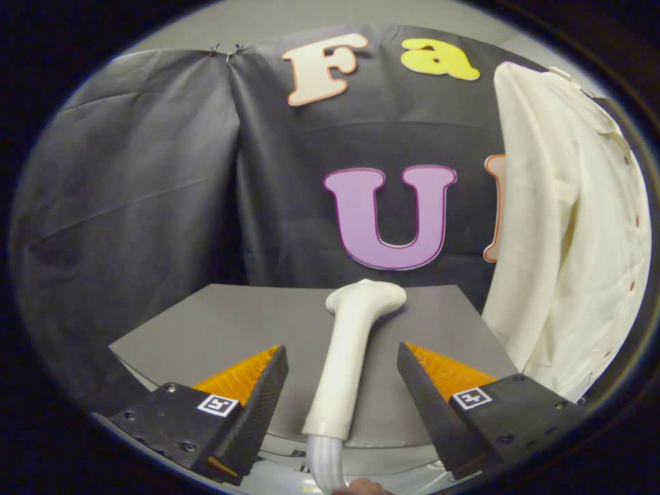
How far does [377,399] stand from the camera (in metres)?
0.154

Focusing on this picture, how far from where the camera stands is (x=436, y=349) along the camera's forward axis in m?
0.211

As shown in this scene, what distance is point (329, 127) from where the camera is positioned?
0.523m

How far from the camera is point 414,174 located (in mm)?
510

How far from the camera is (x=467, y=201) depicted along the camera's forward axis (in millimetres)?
484

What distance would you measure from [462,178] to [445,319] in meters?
0.410

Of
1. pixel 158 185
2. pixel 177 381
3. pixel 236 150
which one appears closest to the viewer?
pixel 177 381

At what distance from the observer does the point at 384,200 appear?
55.8 cm

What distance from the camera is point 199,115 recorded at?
0.445 meters

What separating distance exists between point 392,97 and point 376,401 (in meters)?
0.693

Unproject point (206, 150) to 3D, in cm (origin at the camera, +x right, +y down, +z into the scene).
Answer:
(-32.1, -28.7, 46.8)

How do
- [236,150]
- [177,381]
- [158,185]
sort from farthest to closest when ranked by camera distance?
1. [236,150]
2. [158,185]
3. [177,381]

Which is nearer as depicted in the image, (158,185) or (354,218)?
(158,185)

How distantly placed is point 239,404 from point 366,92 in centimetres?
69.4

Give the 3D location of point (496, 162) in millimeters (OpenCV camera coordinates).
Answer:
(417, -257, 418)

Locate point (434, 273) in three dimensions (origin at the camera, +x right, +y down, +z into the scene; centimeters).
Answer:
(28.7, 8.2, 56.8)

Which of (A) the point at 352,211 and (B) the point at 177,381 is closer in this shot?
(B) the point at 177,381

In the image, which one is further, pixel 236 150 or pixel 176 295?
pixel 236 150

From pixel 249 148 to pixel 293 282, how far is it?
47.6 centimetres

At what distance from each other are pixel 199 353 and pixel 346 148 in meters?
0.588

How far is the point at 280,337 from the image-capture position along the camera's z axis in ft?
0.892

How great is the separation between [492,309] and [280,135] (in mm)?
666

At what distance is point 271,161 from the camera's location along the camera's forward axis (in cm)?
57.7
